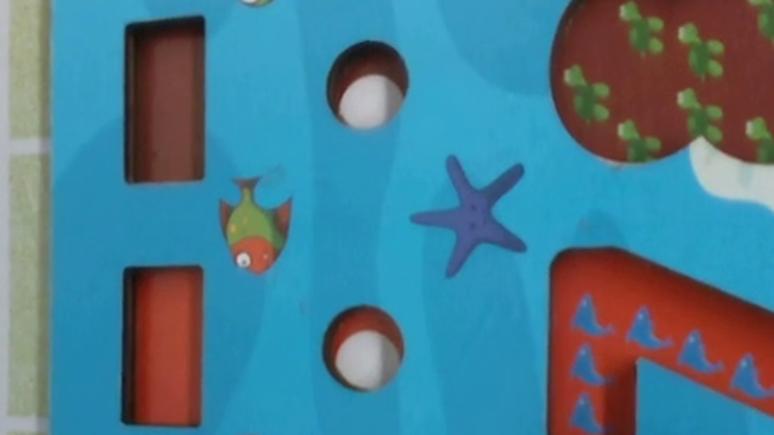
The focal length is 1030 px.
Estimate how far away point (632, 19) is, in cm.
13.7
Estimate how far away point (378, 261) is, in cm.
14.5
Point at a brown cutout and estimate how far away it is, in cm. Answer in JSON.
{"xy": [166, 49], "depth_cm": 15.9}
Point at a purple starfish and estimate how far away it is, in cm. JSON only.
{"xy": [471, 222], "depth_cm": 14.1}
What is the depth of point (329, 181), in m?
0.15
